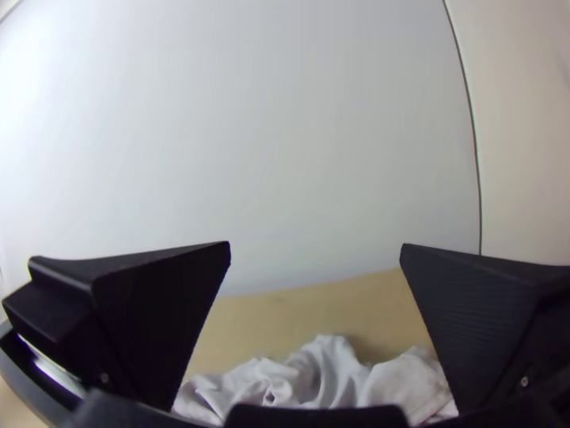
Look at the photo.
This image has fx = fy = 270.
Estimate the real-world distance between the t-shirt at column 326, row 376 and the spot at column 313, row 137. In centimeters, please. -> 46 cm.
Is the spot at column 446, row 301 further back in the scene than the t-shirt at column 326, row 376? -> Nope.
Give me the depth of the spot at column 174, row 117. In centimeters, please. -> 55 cm.
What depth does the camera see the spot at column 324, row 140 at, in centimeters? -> 57 cm.
